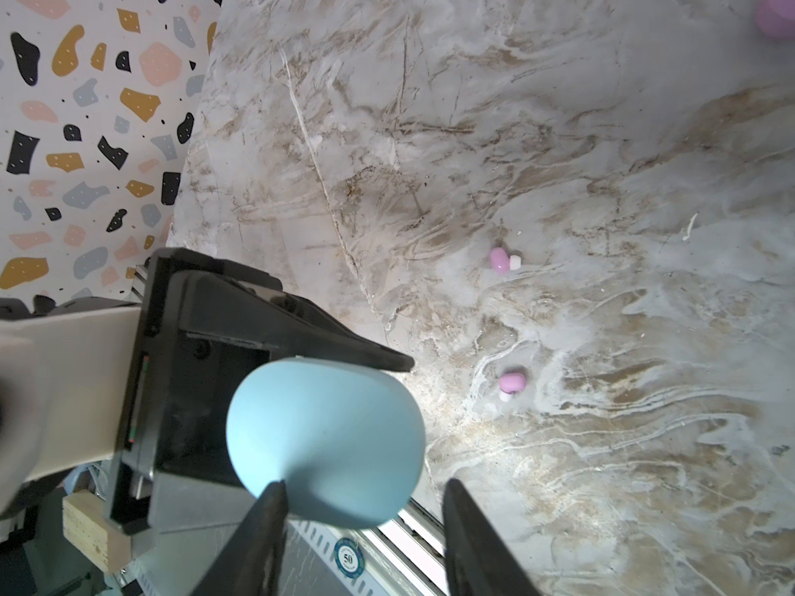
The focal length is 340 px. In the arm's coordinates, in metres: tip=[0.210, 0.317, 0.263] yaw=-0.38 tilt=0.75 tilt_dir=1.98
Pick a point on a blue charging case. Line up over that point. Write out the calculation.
Blue charging case: at (323, 440)
Going straight down, the gripper lands at: (361, 499)
Offset right in the image ≈ -0.009 m
Offset up in the image ≈ 0.015 m
Image right, in the arm's axes = (cos(yaw), sin(yaw)) = (cos(-0.38), sin(-0.38)) = (0.929, -0.371)
Image up, in the arm's axes = (-sin(yaw), cos(yaw)) = (0.371, 0.929)
Move = offset right · image right + offset up · image up = -0.009 · (0.929, -0.371) + 0.015 · (0.371, 0.929) = (-0.003, 0.017) m
Target = tip + move = (0.210, 0.317) + (-0.003, 0.017) = (0.207, 0.334) m
Distance to move = √((-0.003)² + 0.017²) = 0.017 m
Lined up before moving (within 0.02 m)? 0.017 < 0.02, so yes
